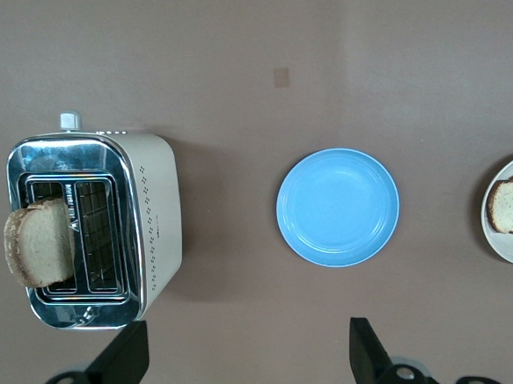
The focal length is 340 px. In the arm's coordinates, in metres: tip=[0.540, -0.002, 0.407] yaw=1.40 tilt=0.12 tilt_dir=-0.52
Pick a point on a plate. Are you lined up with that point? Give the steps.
Plate: pixel (337, 205)
Spot straight below the gripper: (277, 184)
Error right in the image ≈ 0.100 m
Error up in the image ≈ -0.033 m
Image right, in the arm's axes = (cos(yaw), sin(yaw)) = (cos(1.40), sin(1.40)) = (0.170, 0.985)
Image up, in the arm's axes = (-sin(yaw), cos(yaw)) = (-0.985, 0.170)
Move = error right × image right + error up × image up = 0.100 × (0.170, 0.985) + (-0.033) × (-0.985, 0.170) = (0.050, 0.093) m
Goal = tip + move = (0.540, -0.002) + (0.050, 0.093) = (0.590, 0.091) m
Distance to move = √(0.050² + 0.093²) = 0.106 m
Lined up (within 0.02 m)? 0.106 ≥ 0.02, so no
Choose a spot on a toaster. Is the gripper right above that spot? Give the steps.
Toaster: pixel (114, 178)
Spot straight below the gripper: (277, 184)
Error right in the image ≈ -0.181 m
Error up in the image ≈ 0.040 m
Image right, in the arm's axes = (cos(yaw), sin(yaw)) = (cos(1.40), sin(1.40)) = (0.170, 0.985)
Image up, in the arm's axes = (-sin(yaw), cos(yaw)) = (-0.985, 0.170)
Move = error right × image right + error up × image up = -0.181 × (0.170, 0.985) + 0.040 × (-0.985, 0.170) = (-0.070, -0.171) m
Goal = tip + move = (0.540, -0.002) + (-0.070, -0.171) = (0.470, -0.173) m
Distance to move = √((-0.070)² + (-0.171)²) = 0.185 m
Lined up (within 0.02 m)? 0.185 ≥ 0.02, so no
